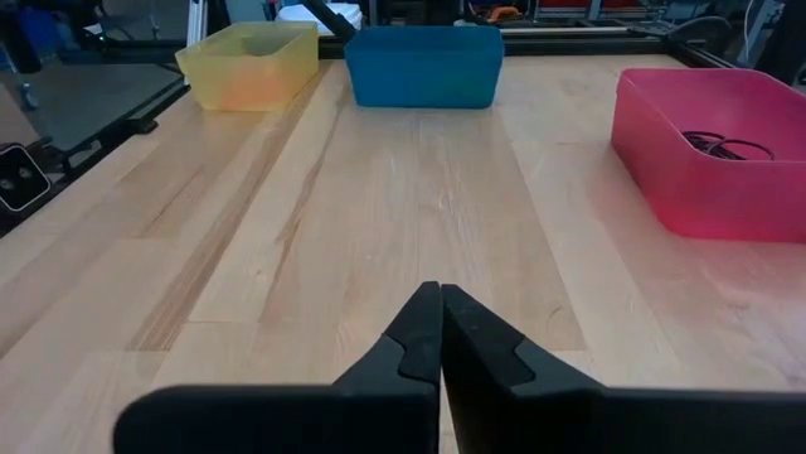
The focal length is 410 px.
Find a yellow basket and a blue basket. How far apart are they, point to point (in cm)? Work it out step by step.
Yellow basket: at (249, 67), depth: about 46.5 cm
Blue basket: at (421, 67), depth: about 46.3 cm
Gap across the image: about 19.7 cm
Depth gap = 46.5 - 46.3 = 0.2 cm
Straight-line distance = sqrt(gap across the image^2 + depth gap^2) = sqrt(19.7^2 + 0.2^2) = 19.7 cm
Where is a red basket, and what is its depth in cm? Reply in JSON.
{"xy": [718, 197], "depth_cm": 27.0}
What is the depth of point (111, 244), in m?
0.305
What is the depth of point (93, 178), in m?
0.383
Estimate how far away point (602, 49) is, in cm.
65.2
